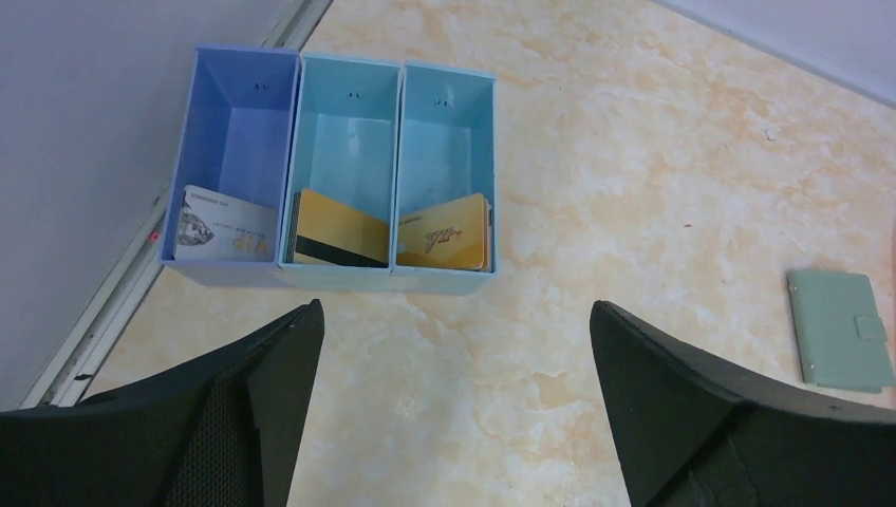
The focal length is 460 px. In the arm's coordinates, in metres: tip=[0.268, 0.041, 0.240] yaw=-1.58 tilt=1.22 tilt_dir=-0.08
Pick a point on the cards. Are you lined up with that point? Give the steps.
Cards: at (338, 230)
Spot straight below the gripper: (407, 375)
Error right in the picture ≈ -0.058 m
Error up in the picture ≈ 0.098 m
Picture right, in the arm's axes = (cos(yaw), sin(yaw)) = (cos(-1.58), sin(-1.58)) = (-0.009, -1.000)
Picture up, in the arm's axes = (-sin(yaw), cos(yaw)) = (1.000, -0.009)
Move = error right * picture right + error up * picture up = -0.058 * (-0.009, -1.000) + 0.098 * (1.000, -0.009) = (0.099, 0.057) m
Target = tip + move = (0.268, 0.041) + (0.099, 0.057) = (0.367, 0.098) m
Distance to move = sqrt(0.099^2 + 0.057^2) = 0.114 m
Lined up (within 0.02 m)? 0.114 >= 0.02, so no
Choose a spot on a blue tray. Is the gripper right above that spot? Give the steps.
Blue tray: at (444, 281)
Spot straight below the gripper: (407, 375)
Error right in the picture ≈ 0.020 m
Error up in the picture ≈ 0.062 m
Picture right, in the arm's axes = (cos(yaw), sin(yaw)) = (cos(-1.58), sin(-1.58)) = (-0.009, -1.000)
Picture up, in the arm's axes = (-sin(yaw), cos(yaw)) = (1.000, -0.009)
Move = error right * picture right + error up * picture up = 0.020 * (-0.009, -1.000) + 0.062 * (1.000, -0.009) = (0.062, -0.021) m
Target = tip + move = (0.268, 0.041) + (0.062, -0.021) = (0.330, 0.020) m
Distance to move = sqrt(0.062^2 + (-0.021)^2) = 0.065 m
Lined up (within 0.02 m)? 0.065 >= 0.02, so no
